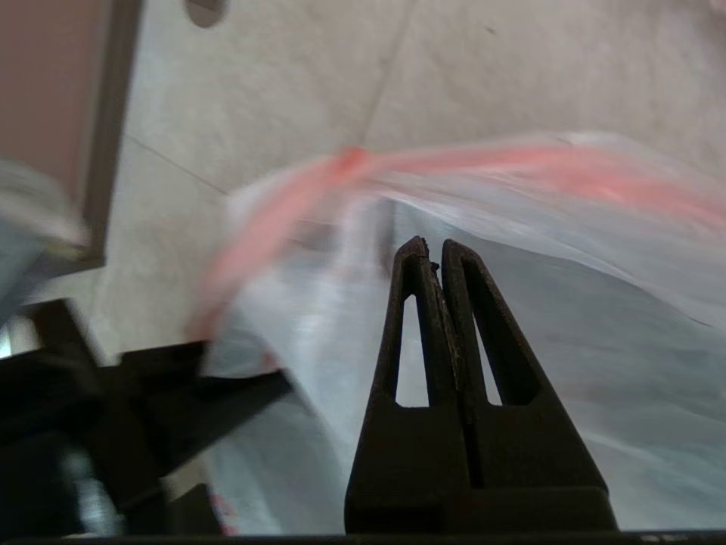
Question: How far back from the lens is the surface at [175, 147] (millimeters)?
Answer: Approx. 583 millimeters.

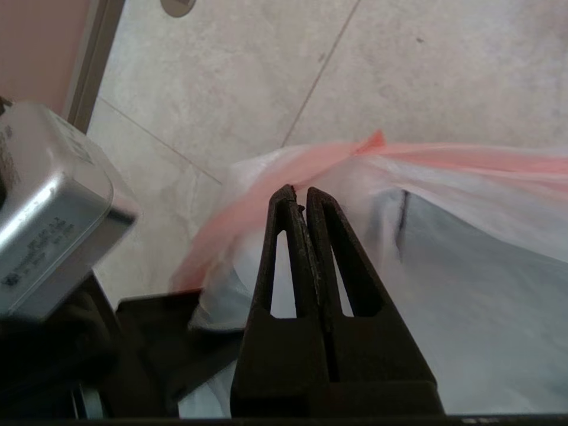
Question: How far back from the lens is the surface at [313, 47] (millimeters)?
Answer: Approx. 424 millimeters.

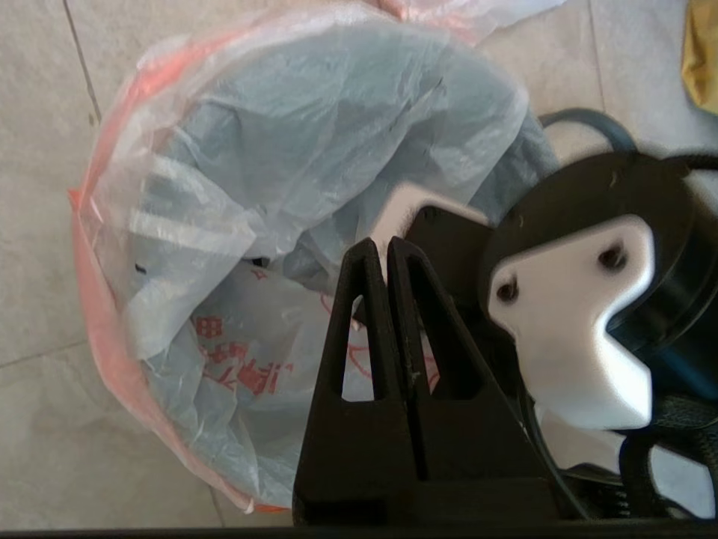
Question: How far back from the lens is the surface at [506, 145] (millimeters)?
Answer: Approx. 270 millimeters.

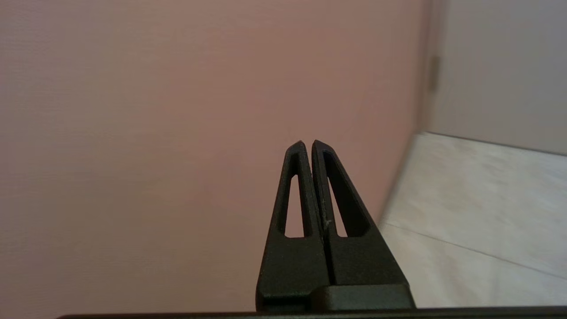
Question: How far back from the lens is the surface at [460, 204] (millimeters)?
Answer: Approx. 905 millimeters.

